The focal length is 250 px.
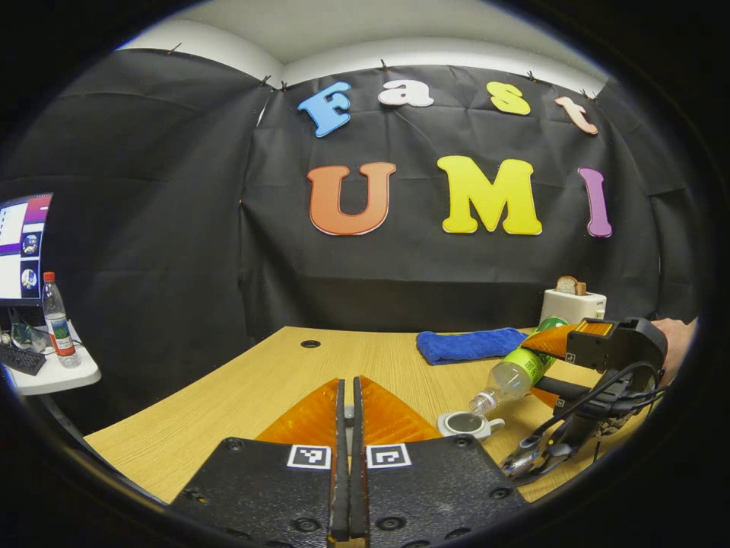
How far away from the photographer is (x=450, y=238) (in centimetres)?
71.9

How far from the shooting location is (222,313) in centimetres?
77.4

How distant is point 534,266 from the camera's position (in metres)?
0.642

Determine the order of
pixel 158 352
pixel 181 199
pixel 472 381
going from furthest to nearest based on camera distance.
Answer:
1. pixel 181 199
2. pixel 158 352
3. pixel 472 381

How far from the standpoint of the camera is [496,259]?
2.225ft

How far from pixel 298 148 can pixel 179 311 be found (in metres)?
0.846

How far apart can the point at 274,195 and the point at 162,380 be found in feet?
2.917

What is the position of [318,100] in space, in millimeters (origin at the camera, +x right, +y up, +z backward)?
(-196, 920, -845)

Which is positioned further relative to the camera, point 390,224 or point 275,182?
point 275,182

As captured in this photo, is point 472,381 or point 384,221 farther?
point 384,221

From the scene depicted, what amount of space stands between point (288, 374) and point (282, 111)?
1213 mm

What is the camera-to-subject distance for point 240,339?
83.7 cm

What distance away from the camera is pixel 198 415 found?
0.234 metres

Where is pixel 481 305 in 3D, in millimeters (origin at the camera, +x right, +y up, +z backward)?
(367, -110, -693)

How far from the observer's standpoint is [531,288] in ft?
2.124

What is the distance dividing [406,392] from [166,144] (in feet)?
3.588

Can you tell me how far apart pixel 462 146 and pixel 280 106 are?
0.877m

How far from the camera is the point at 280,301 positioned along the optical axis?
86.9 centimetres

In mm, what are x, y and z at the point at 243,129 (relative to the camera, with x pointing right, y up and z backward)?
(-525, 741, -806)

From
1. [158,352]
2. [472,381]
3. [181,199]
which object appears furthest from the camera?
[181,199]

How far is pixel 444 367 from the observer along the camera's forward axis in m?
0.480

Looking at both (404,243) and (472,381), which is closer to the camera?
(472,381)

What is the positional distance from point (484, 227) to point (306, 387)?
2.281ft
